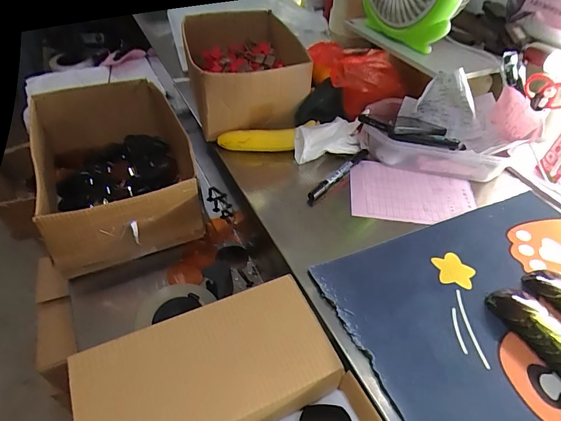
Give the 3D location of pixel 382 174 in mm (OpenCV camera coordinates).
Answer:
(178, -62, 651)

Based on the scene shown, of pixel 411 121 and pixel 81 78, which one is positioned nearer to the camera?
pixel 411 121

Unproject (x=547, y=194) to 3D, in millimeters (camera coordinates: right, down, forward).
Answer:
(445, -27, 621)

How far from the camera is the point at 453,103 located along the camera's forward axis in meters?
0.62

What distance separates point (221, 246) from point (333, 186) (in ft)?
0.80

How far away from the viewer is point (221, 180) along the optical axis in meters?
0.84

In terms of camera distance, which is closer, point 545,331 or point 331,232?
point 545,331

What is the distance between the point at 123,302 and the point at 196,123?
41.0cm

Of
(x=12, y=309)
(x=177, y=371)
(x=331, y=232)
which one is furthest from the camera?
(x=12, y=309)

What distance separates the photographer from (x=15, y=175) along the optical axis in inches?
45.13

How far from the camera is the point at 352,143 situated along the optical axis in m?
0.68

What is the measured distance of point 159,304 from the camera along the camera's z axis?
1.814ft

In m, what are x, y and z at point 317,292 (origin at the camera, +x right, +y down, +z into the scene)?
(0.048, 0.106, 0.482)

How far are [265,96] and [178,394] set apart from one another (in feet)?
2.10

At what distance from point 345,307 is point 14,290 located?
4.991 feet

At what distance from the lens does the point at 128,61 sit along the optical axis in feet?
3.81

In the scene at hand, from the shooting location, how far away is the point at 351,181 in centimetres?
64.4

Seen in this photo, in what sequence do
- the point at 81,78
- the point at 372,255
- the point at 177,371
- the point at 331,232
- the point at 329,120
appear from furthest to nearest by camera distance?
the point at 81,78 > the point at 329,120 > the point at 331,232 > the point at 372,255 > the point at 177,371

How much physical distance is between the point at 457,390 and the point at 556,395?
4.12 inches

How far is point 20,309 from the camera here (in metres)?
1.44

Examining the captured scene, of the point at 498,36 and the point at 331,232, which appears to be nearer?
the point at 331,232

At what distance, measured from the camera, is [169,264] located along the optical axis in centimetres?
69.1

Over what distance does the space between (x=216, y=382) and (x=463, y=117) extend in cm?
55.0
